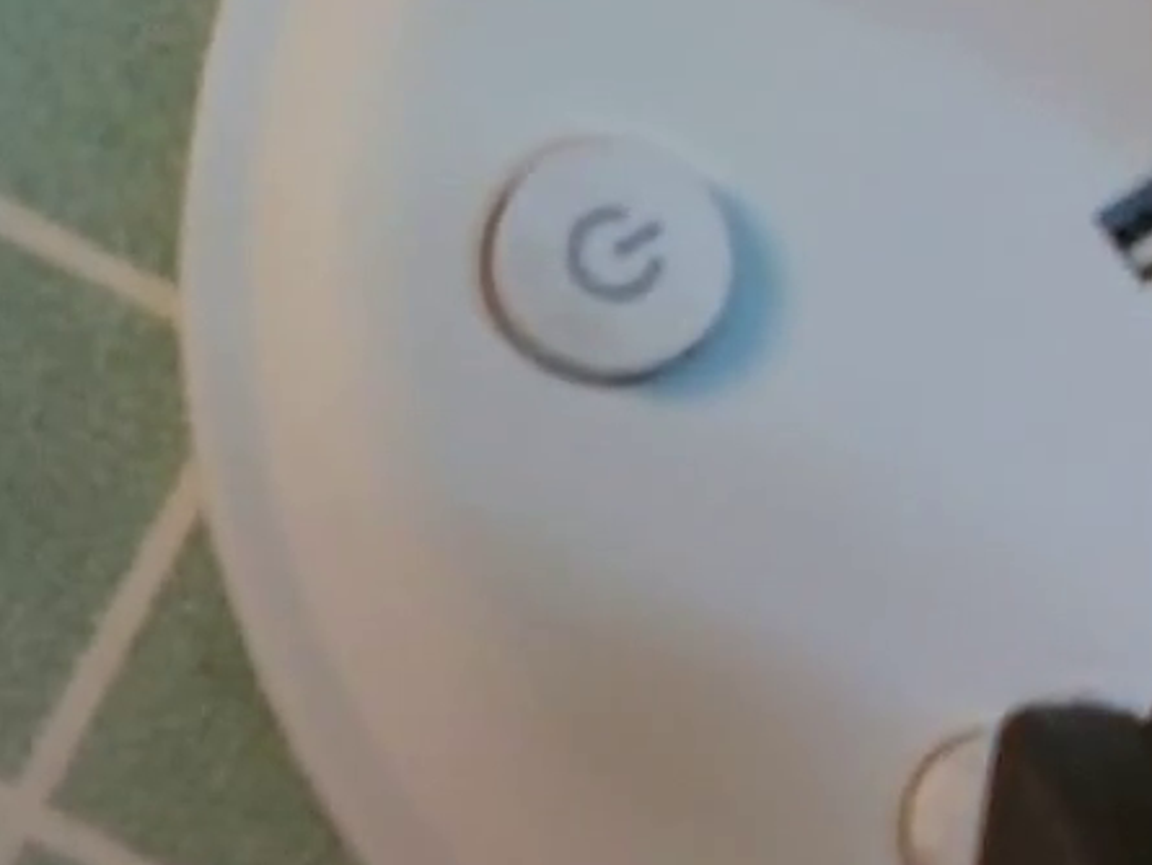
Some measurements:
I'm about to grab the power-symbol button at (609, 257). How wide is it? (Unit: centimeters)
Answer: Side to side, the width of the power-symbol button at (609, 257) is about 1.5cm.
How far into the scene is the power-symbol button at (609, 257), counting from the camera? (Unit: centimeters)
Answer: The power-symbol button at (609, 257) sits 14.2cm from the camera.
